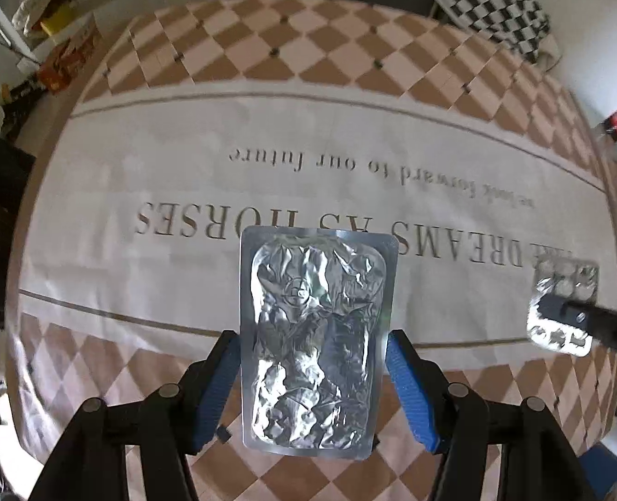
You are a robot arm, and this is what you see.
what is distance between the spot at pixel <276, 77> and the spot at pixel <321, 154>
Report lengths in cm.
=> approx. 11.8 cm
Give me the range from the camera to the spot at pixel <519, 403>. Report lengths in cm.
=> approx. 21.4 cm
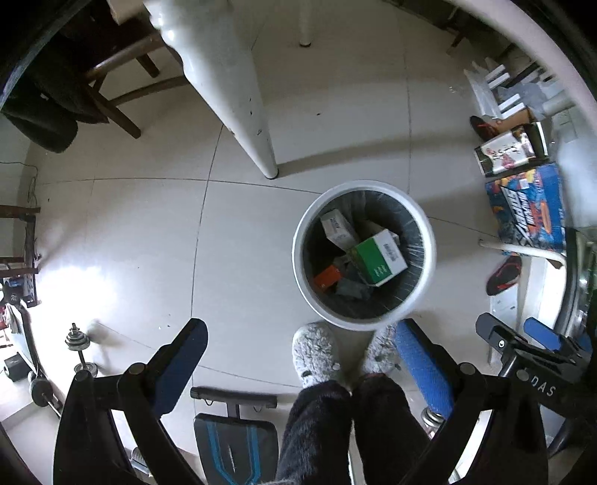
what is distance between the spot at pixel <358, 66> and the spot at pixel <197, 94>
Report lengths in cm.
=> approx. 58.3 cm
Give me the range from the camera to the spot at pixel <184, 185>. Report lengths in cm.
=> approx. 61.8 cm
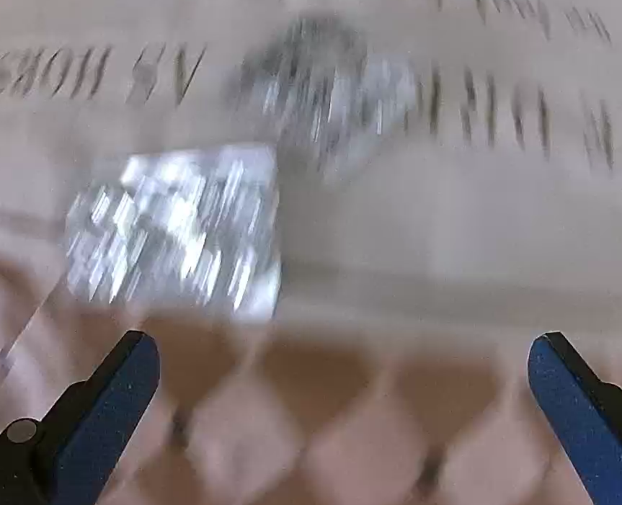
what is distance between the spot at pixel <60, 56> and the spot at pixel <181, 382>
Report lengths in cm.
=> approx. 19.4 cm
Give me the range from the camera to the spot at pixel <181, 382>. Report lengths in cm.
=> approx. 20.3 cm
